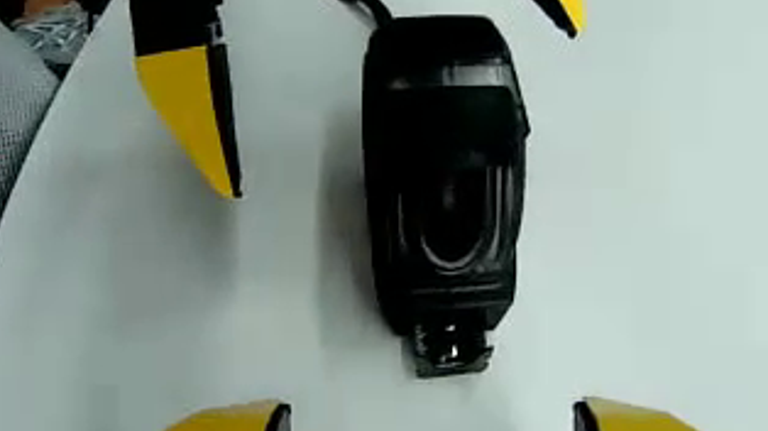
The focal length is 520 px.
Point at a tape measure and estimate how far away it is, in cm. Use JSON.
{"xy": [446, 175], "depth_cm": 13.1}
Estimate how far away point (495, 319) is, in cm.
15.2
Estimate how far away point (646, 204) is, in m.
0.203
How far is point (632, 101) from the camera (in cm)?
23.9
